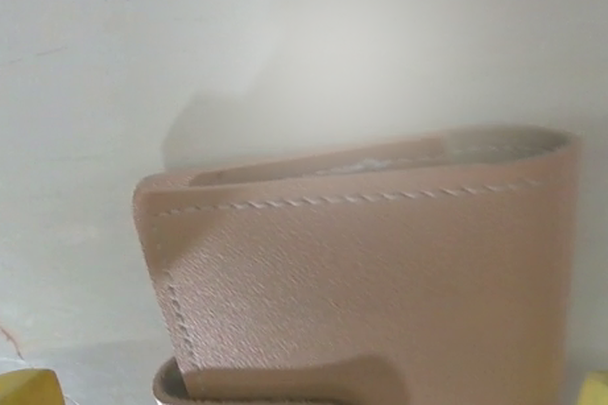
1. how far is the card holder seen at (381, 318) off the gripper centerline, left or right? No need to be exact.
Right 1 centimetre
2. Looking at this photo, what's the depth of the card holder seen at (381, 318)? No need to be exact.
9 centimetres
